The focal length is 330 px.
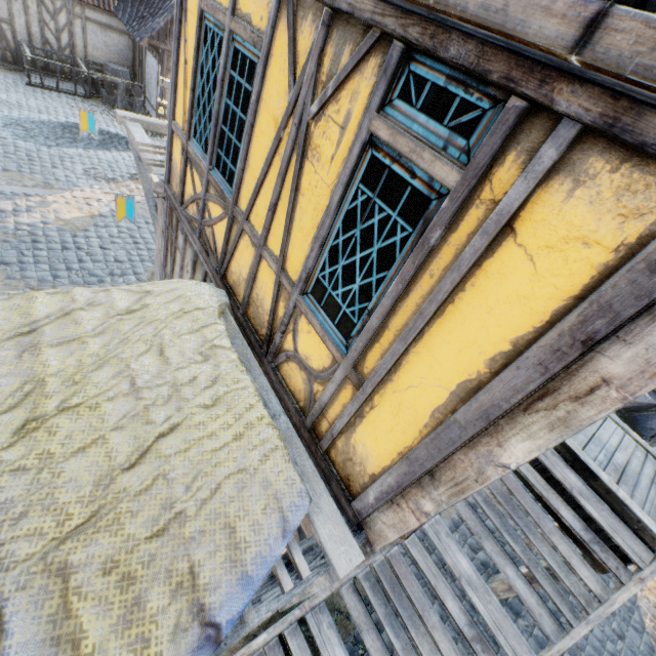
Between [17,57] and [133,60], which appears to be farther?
[133,60]

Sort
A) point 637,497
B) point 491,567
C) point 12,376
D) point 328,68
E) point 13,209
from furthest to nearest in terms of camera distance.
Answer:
point 13,209, point 491,567, point 637,497, point 12,376, point 328,68

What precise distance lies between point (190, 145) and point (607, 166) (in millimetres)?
4468

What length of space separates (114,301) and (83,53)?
58.4 feet

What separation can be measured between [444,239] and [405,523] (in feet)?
6.37

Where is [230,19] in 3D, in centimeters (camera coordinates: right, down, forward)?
(-90, -283, 301)

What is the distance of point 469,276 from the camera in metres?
1.67

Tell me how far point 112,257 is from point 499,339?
29.2ft

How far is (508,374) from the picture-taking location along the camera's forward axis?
156cm

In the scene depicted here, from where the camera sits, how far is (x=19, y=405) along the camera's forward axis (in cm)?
227

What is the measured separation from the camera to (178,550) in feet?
6.67

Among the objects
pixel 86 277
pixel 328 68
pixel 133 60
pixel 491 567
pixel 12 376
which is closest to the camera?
pixel 328 68

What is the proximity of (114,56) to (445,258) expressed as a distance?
65.7ft

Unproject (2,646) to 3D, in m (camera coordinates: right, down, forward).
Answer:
(-1.54, 1.51, 1.55)

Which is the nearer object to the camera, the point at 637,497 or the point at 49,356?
the point at 49,356

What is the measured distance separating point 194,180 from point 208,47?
143 centimetres

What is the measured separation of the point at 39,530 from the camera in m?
1.86

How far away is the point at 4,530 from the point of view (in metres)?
1.81

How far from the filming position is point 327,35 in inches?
85.0

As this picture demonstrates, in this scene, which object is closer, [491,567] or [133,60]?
[491,567]

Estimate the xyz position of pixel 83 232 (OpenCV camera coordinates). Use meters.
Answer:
(-6.08, -2.38, 8.16)

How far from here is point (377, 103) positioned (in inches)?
74.9

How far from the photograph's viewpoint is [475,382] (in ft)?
5.67
